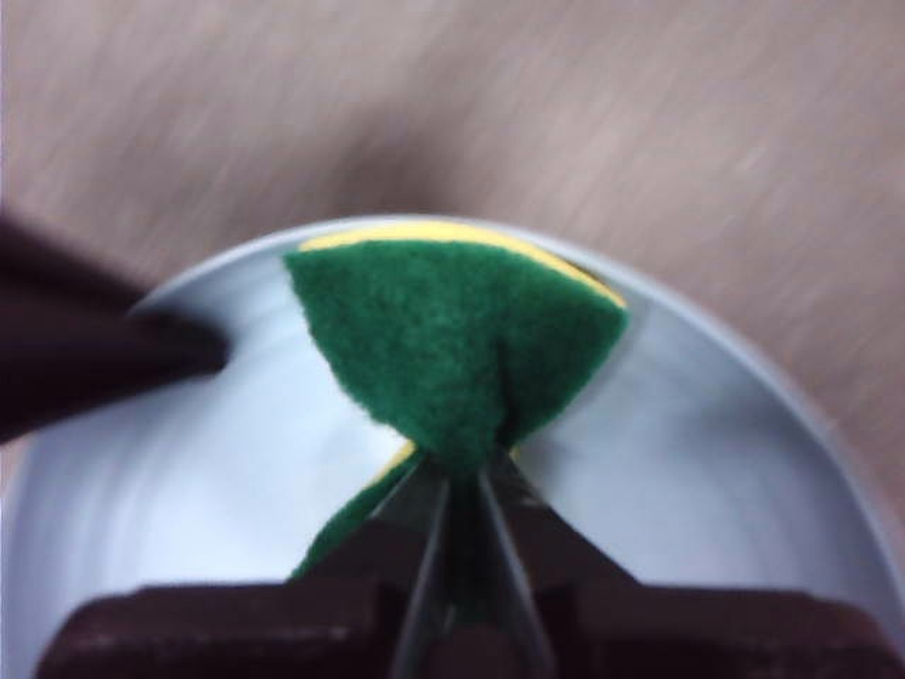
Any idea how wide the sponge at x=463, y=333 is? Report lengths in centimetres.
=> 6.1
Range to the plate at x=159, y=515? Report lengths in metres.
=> 0.206
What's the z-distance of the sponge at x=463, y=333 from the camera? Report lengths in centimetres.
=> 12.3
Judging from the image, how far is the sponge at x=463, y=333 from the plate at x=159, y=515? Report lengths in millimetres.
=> 141
